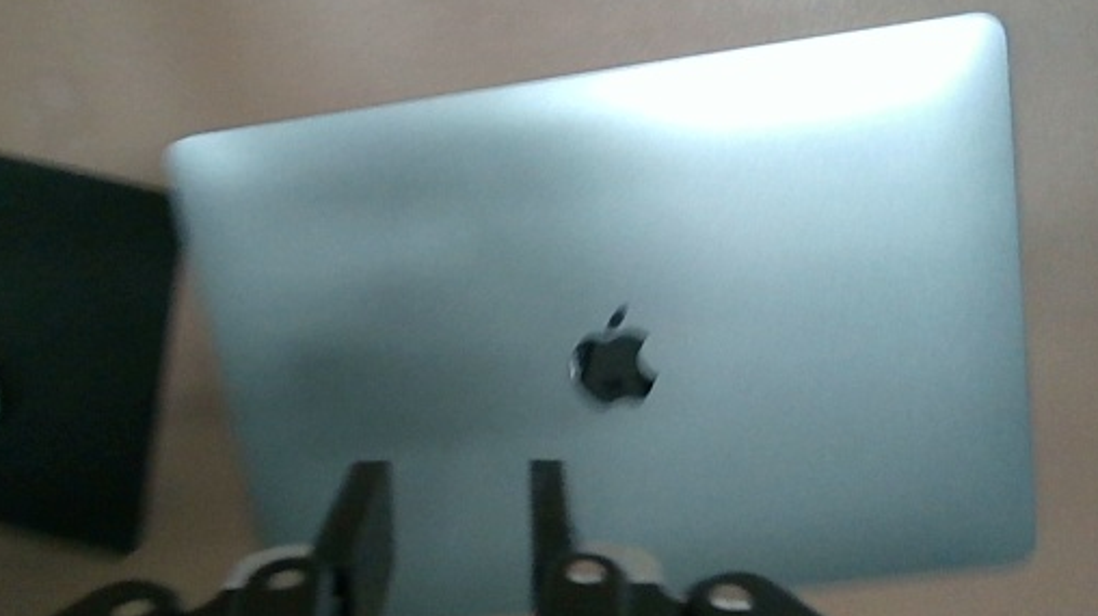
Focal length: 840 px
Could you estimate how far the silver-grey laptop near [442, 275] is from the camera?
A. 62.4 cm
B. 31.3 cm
B
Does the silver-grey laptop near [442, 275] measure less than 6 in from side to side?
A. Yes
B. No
B
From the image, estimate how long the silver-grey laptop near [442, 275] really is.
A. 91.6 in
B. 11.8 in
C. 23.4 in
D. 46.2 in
B
